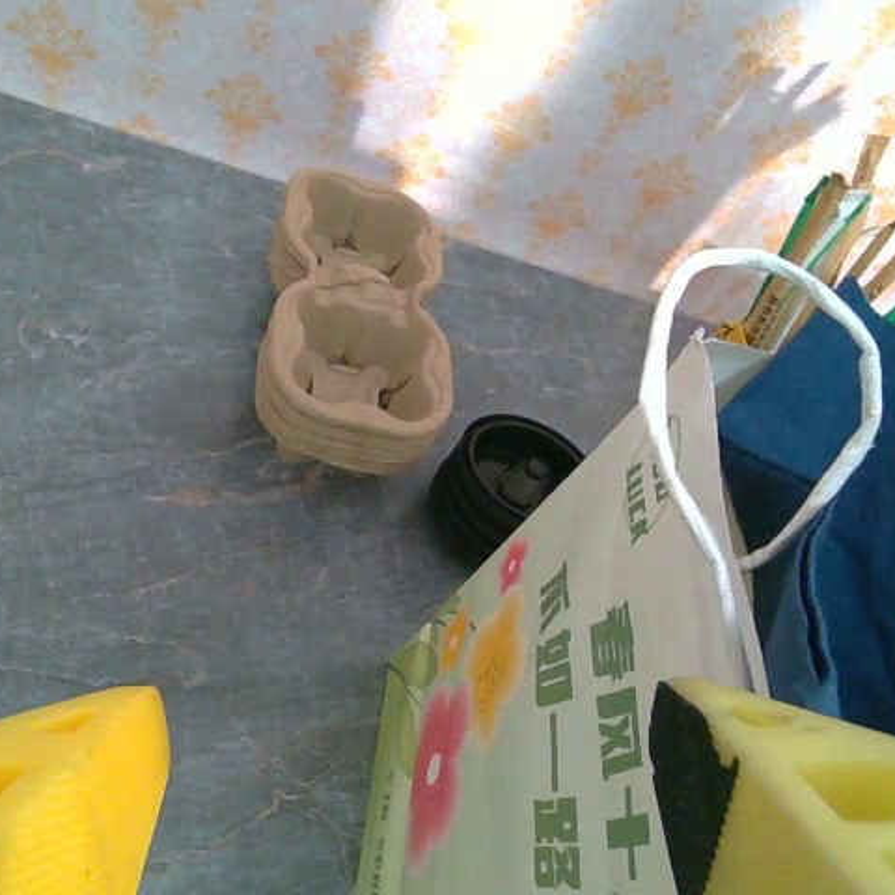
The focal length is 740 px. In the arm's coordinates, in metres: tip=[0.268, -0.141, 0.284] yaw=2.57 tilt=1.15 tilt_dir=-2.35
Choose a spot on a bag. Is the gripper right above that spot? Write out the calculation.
Bag: at (513, 774)
Going straight down, the gripper lands: below the image
Gap right in the image ≈ 0.084 m
Gap up in the image ≈ 0.025 m
Image right, in the arm's axes = (cos(yaw), sin(yaw)) = (cos(2.57), sin(2.57)) = (-0.841, 0.541)
Image up, in the arm's axes = (-sin(yaw), cos(yaw)) = (-0.541, -0.841)
Move = gap right * image right + gap up * image up = 0.084 * (-0.841, 0.541) + 0.025 * (-0.541, -0.841) = (-0.084, 0.024) m
New position = tip + move = (0.268, -0.141) + (-0.084, 0.024) = (0.184, -0.117) m
Distance to move = sqrt((-0.084)^2 + 0.024^2) = 0.087 m
Lined up (within 0.02 m)? 0.087 >= 0.02, so no
